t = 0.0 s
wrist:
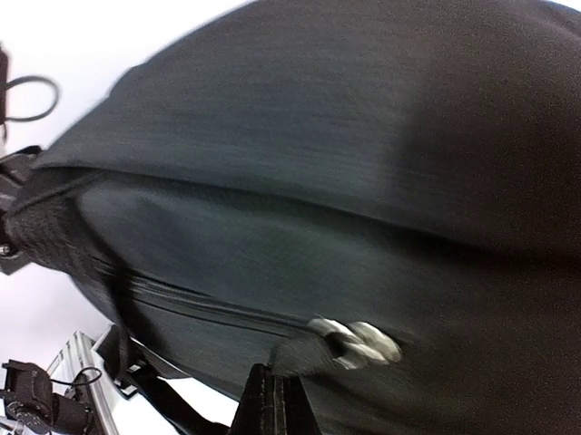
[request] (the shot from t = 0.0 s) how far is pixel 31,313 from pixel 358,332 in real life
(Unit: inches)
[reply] 24.3 in
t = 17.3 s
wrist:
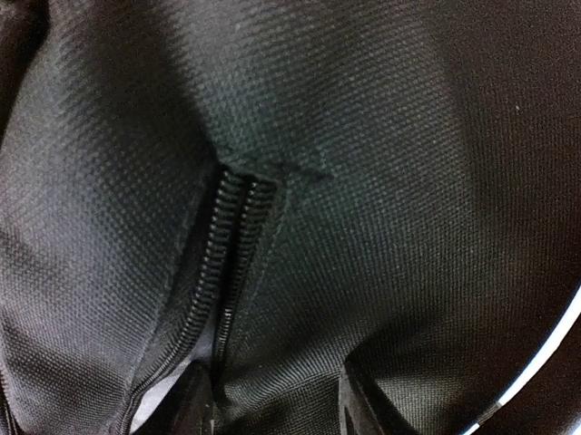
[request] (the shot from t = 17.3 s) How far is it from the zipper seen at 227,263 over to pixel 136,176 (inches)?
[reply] 1.3 in
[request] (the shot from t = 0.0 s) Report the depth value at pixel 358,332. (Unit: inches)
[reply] 2.6 in
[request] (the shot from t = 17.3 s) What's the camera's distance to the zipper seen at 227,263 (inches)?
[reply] 3.2 in
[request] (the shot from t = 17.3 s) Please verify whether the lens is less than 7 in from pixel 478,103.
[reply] yes
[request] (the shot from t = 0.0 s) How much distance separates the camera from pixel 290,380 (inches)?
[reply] 3.1 in
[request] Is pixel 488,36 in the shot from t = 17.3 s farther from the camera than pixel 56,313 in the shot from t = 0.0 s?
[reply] no
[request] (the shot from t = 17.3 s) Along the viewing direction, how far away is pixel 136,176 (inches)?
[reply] 2.7 in
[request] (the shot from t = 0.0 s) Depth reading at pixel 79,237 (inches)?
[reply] 3.7 in
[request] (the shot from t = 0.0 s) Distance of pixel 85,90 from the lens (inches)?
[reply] 16.1 in
